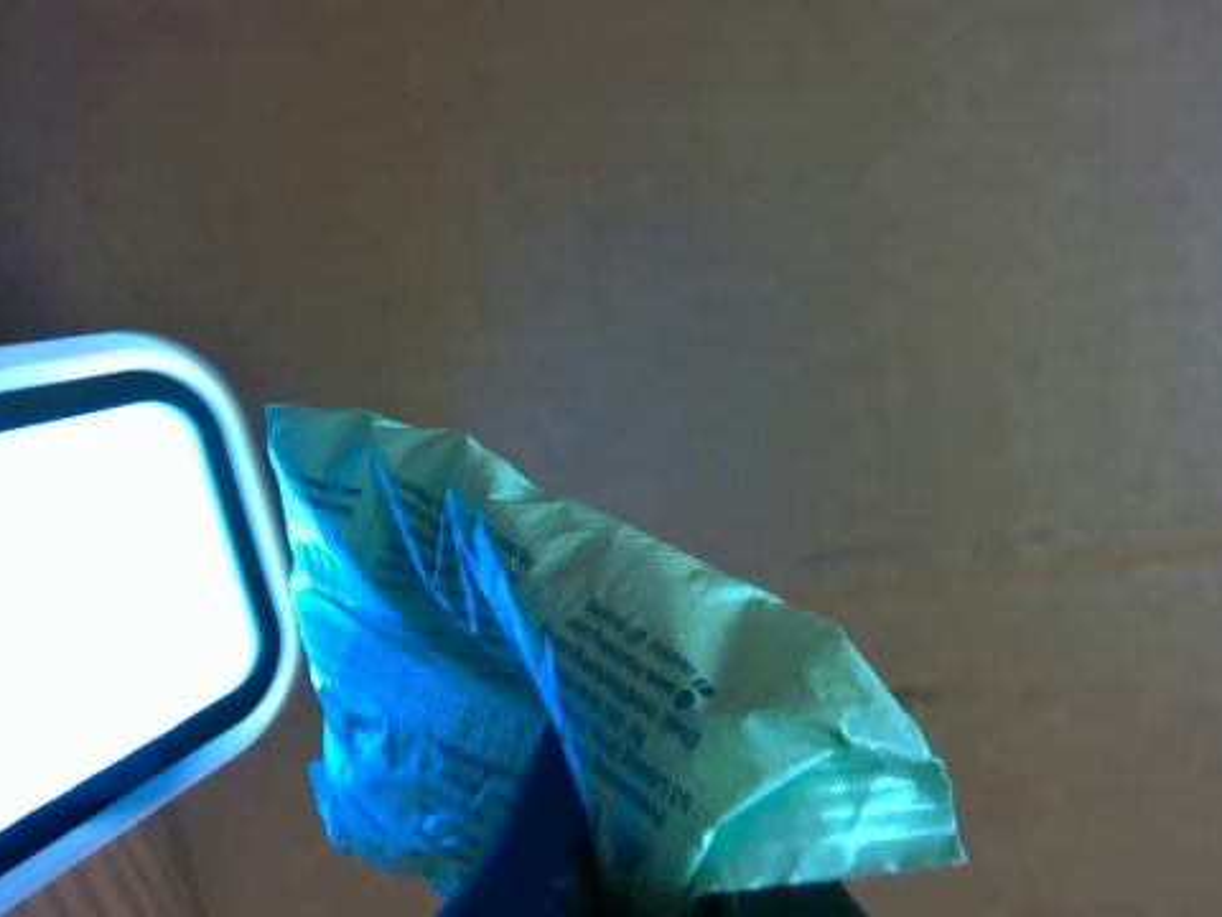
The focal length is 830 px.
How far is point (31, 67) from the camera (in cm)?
22.3
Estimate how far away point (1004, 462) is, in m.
0.223
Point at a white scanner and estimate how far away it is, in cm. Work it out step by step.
Position in the image: (49, 587)
Opposite edges: (85, 337), (85, 857)
Apparent size = 857 - 337 = 520 px
True size ~ 8.9 cm
Depth = focal length * true size / apparent size = 830 * 8.9 / 520 = 14.2 cm
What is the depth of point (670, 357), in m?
0.226
